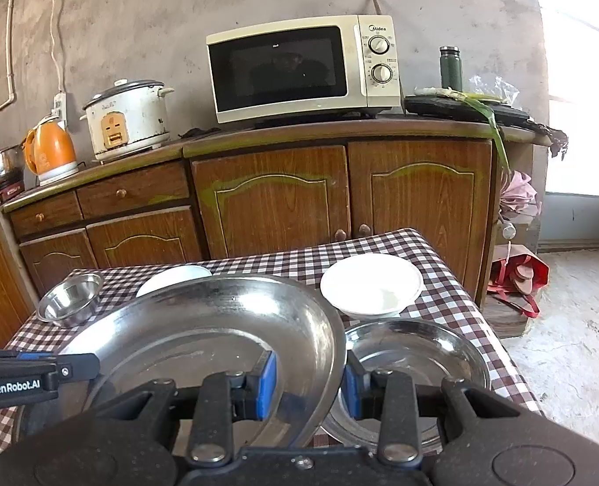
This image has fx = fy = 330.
**Question:** depth of the surface at (42, 243)
I need it in millimetres.
**Answer:** ~865 mm

**Question:** Tell me how far into the scene the surface at (80, 155) sits, measured from the camera. I need it in millimetres.
**Answer:** ~1224 mm

**Question:** Who's farther from the camera here, the surface at (541, 394) or the surface at (442, 71)?
**Answer:** the surface at (442, 71)

**Question:** From this vantage point, how far off is the surface at (253, 75)? I need it in millimetres.
**Answer:** ~738 mm

**Question:** how far away is the surface at (231, 20) from the camera in this shot
I need it in millimetres.
**Answer:** ~1015 mm

